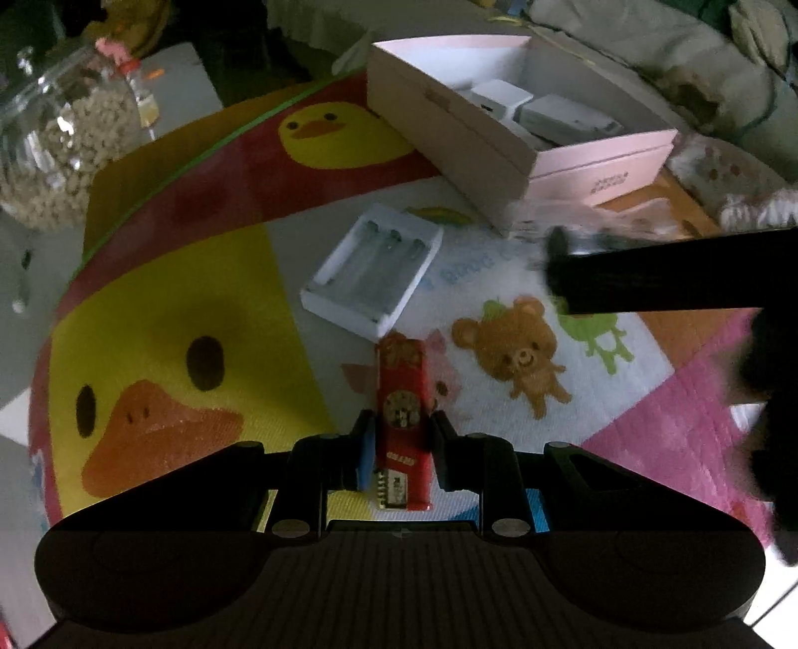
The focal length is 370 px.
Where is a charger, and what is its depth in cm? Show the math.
Position in the image: (372, 272)
Endpoints: (336, 246), (413, 292)
Size in the image = sqrt((413 - 336)**2 + (292 - 246)**2) = 90 px
True size ~ 4.9 cm
Depth = focal length * true size / size in the image = 370 * 4.9 / 90 = 20.1 cm
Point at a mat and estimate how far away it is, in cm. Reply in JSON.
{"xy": [165, 310], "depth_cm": 18.8}
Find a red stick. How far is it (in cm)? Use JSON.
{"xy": [404, 425], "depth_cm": 13.7}
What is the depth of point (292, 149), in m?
0.266
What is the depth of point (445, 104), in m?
0.210
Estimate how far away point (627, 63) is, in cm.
68.5
